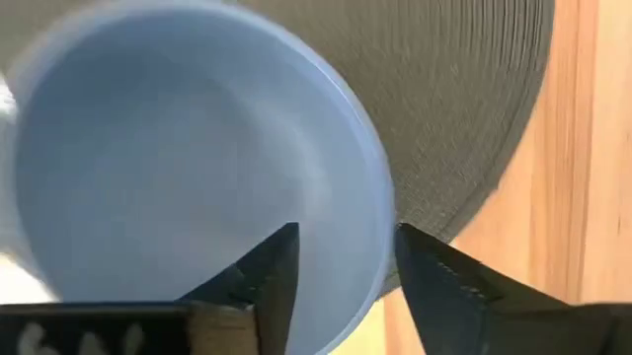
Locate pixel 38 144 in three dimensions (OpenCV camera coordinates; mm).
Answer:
(-115, -15, 129)

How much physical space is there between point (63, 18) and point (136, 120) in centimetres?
8.2

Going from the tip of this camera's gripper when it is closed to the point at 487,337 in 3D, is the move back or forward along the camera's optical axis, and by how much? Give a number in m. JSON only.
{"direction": "back", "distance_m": 0.052}

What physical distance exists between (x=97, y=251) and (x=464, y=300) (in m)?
0.153

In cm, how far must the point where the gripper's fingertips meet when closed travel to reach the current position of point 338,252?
3.8

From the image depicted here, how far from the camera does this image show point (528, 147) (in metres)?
0.180

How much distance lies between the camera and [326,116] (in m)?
0.138

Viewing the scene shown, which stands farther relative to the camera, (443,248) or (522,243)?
(522,243)

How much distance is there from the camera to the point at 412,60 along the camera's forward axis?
17.2cm

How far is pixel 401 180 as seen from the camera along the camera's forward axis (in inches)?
7.37

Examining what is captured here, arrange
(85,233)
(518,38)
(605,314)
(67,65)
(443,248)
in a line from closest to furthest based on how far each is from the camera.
1. (605,314)
2. (443,248)
3. (67,65)
4. (85,233)
5. (518,38)

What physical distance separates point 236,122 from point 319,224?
0.213ft

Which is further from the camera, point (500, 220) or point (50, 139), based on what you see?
point (500, 220)

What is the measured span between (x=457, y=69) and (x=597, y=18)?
7.4 centimetres

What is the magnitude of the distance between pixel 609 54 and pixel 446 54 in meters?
0.085

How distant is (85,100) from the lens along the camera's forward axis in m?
0.133

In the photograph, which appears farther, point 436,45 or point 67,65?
point 436,45

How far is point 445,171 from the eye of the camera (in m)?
0.185

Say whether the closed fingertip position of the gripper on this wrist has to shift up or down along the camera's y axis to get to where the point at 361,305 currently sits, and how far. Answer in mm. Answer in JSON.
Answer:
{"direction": "down", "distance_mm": 32}

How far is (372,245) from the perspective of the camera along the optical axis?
13.3cm

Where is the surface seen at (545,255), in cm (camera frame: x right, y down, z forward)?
(14.0, 4.6, 19.5)

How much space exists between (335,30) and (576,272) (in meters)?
0.207

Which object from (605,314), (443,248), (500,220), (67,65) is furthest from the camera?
(500,220)

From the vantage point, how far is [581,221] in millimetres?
189

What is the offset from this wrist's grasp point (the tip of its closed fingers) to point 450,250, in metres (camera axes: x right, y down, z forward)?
(0.024, -0.001, -0.027)

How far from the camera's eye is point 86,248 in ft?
0.468

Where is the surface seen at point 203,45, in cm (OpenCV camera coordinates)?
(-4.7, -5.5, 13.0)
